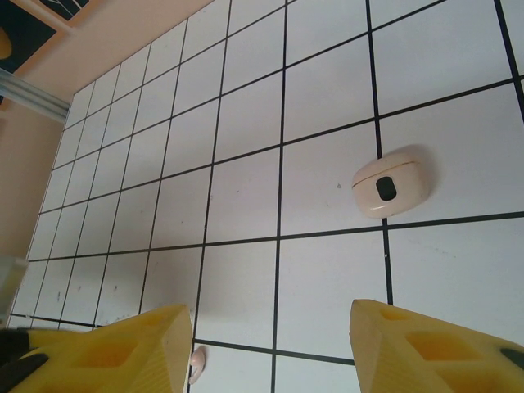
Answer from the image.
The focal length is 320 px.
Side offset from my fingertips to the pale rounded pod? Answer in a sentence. The side offset from the fingertips to the pale rounded pod works out to 9 cm to the right.
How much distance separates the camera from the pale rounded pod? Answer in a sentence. In this image, the depth of the pale rounded pod is roughly 24 cm.
